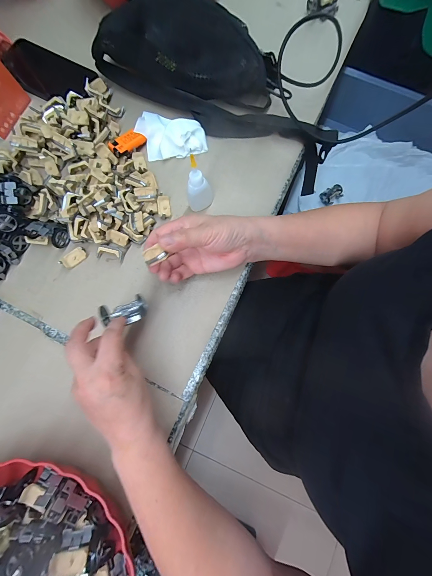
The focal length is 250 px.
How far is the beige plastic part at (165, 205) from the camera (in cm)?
36.0
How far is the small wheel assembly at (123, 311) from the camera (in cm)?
28.8
